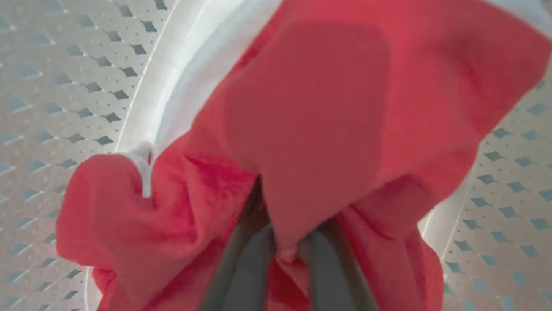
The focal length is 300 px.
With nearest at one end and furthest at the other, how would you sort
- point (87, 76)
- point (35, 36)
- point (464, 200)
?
point (35, 36), point (87, 76), point (464, 200)

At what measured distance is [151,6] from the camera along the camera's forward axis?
129 mm

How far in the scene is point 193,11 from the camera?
15.5 cm

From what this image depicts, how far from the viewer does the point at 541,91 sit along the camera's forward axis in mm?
134

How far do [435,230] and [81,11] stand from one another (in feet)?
0.659

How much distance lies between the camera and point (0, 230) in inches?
4.11

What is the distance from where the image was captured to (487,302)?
13.9cm

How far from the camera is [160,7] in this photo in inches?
5.28

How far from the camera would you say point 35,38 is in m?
0.092

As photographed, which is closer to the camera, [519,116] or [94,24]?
[94,24]

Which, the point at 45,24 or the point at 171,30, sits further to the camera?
the point at 171,30

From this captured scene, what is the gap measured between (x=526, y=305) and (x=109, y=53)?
0.204 meters

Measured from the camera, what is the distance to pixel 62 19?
0.097 metres

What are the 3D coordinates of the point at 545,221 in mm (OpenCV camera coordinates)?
(118, 29, 126)

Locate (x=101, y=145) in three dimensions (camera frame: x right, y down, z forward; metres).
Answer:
(-0.081, -0.005, 0.140)

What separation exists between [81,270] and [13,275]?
0.126 ft

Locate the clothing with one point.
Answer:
(316,98)

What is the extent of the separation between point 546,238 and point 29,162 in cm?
20.9
